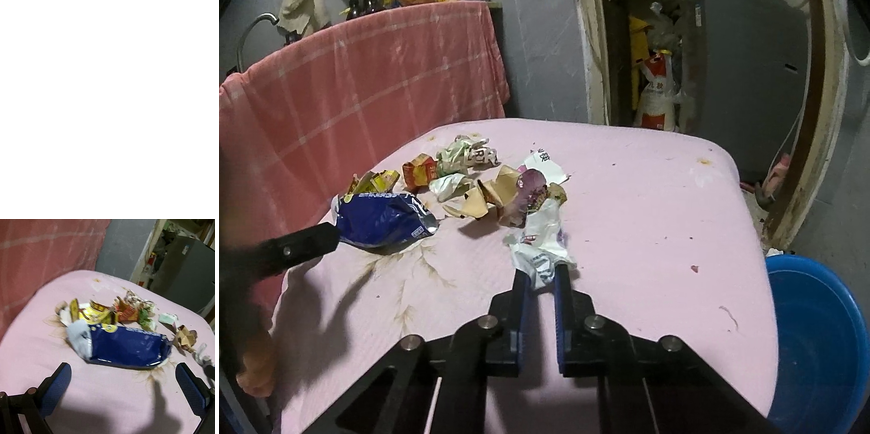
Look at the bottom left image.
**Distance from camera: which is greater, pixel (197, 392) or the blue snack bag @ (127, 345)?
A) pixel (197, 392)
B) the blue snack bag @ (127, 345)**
B) the blue snack bag @ (127, 345)

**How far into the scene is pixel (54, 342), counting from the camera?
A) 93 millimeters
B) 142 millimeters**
B) 142 millimeters

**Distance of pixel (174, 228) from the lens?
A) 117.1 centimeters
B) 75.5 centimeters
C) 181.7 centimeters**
A) 117.1 centimeters

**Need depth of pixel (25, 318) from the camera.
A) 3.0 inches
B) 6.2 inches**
B) 6.2 inches

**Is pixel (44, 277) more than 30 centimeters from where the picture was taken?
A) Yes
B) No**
B) No

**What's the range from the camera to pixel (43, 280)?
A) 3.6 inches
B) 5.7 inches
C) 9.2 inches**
C) 9.2 inches

